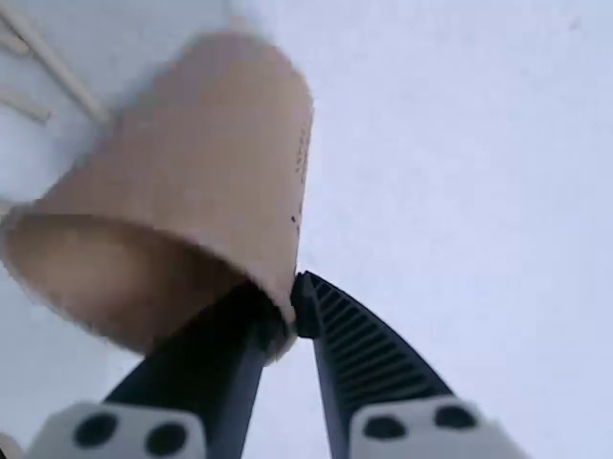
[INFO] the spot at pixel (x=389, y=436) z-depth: 8 cm
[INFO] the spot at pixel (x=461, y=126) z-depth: 21 cm
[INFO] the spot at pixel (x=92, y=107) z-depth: 18 cm
